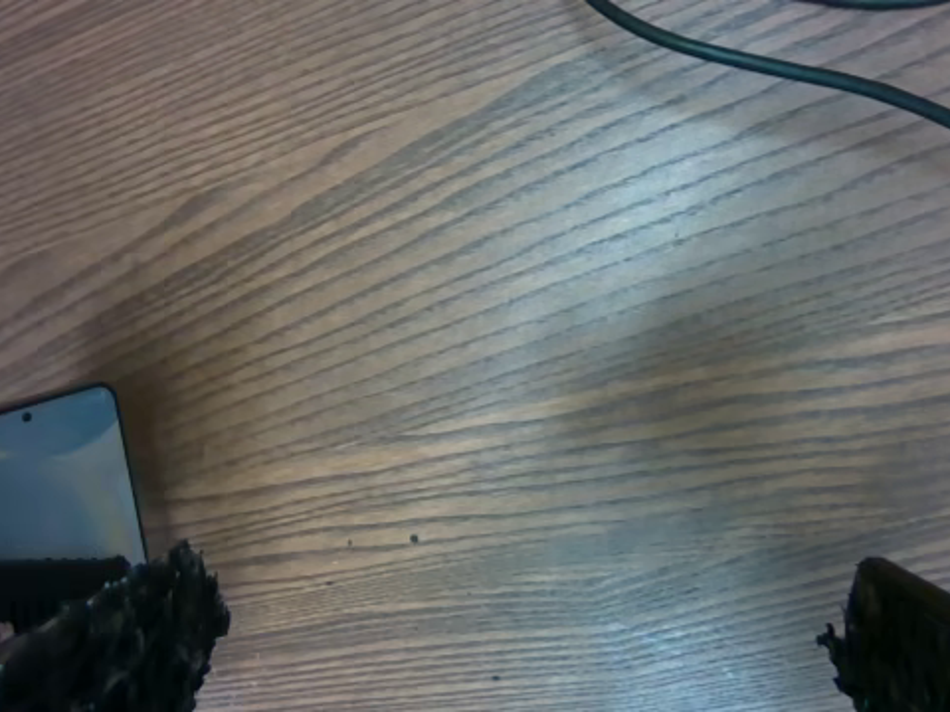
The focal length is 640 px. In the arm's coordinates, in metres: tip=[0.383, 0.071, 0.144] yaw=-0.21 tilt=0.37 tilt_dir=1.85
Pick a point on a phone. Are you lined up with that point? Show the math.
Phone: at (32, 501)
Spot straight below the gripper: (613, 406)
Offset right in the picture ≈ -0.227 m
Offset up in the picture ≈ -0.041 m
Picture right, in the arm's axes = (cos(yaw), sin(yaw)) = (cos(-0.21), sin(-0.21)) = (0.978, -0.208)
Picture up, in the arm's axes = (-sin(yaw), cos(yaw)) = (0.208, 0.978)
Move = offset right * picture right + offset up * picture up = -0.227 * (0.978, -0.208) + (-0.041) * (0.208, 0.978) = (-0.231, 0.007) m
New position = tip + move = (0.383, 0.071) + (-0.231, 0.007) = (0.152, 0.078) m
Length of the move = sqrt((-0.231)^2 + 0.007^2) = 0.231 m
Lined up (within 0.02 m)? 0.231 >= 0.02, so no
